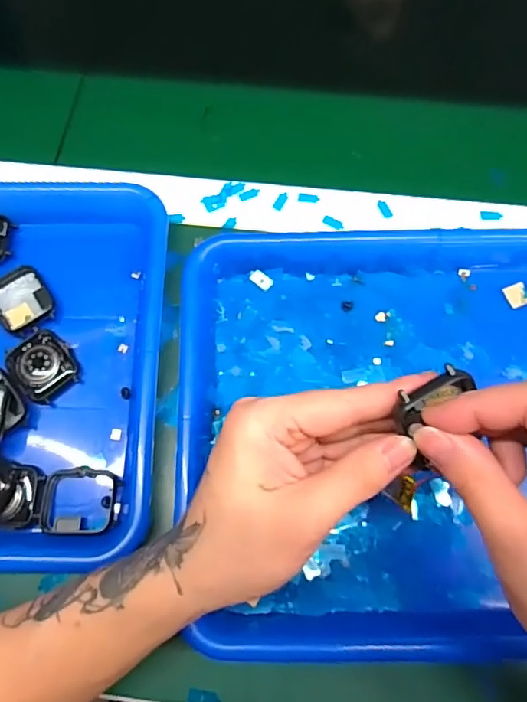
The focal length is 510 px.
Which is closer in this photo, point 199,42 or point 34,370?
point 34,370

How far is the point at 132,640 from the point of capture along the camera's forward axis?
226 millimetres

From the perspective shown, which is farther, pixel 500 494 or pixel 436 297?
pixel 436 297

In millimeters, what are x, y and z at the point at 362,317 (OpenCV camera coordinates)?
(67, -23, 348)

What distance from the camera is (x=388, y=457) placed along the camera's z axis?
0.725 ft

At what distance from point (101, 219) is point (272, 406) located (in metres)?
0.213

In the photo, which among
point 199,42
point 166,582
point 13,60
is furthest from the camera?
point 199,42

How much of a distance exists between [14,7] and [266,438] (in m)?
0.876

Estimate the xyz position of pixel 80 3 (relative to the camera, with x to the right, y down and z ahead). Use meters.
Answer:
(-0.292, -0.554, 0.800)

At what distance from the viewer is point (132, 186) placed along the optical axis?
0.352 meters

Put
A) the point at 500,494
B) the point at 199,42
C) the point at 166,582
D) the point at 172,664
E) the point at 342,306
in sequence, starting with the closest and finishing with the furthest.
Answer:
the point at 500,494, the point at 166,582, the point at 172,664, the point at 342,306, the point at 199,42

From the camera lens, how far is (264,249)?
34.5cm

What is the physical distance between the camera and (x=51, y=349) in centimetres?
32.6

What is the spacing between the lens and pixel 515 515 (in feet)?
0.627

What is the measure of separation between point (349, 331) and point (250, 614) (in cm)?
18.1

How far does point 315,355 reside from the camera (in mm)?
338

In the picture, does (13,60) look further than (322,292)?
Yes

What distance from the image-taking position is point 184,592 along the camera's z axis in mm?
219

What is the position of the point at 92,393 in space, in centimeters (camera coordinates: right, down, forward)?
(-11.1, 2.8, 32.9)

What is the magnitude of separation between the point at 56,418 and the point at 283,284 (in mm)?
175

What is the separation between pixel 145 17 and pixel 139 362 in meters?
0.784

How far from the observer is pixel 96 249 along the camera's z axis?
357 mm

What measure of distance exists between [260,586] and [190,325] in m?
0.165
